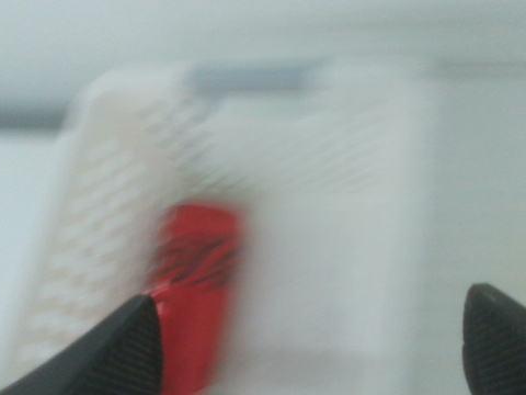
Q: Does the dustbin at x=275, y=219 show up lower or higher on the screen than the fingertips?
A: In the image, the dustbin at x=275, y=219 appears higher than the fingertips.
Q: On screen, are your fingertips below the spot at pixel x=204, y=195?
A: Yes.
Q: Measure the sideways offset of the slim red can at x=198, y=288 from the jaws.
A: Approximately 0.073 metres to the left.
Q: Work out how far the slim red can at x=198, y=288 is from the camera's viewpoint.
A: Its depth is about 0.345 metres.
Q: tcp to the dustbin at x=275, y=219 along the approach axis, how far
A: 0.239 metres or so.
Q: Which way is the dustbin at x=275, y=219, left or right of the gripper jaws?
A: Left, no doubt.
